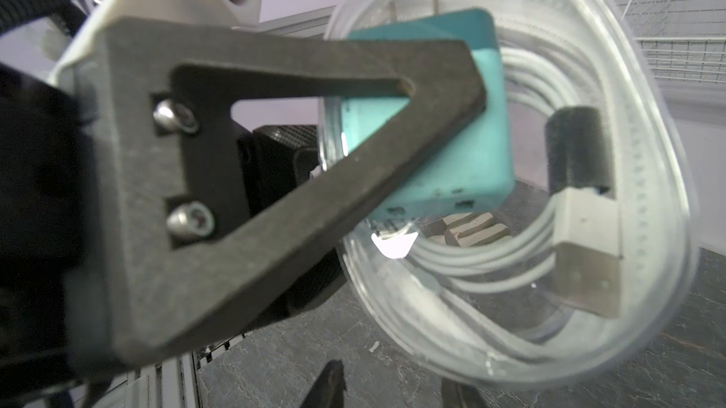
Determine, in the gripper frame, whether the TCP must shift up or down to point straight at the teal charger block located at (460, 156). Up.
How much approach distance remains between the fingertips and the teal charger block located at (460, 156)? 0.011 m.
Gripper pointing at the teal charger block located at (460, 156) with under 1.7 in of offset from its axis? No.
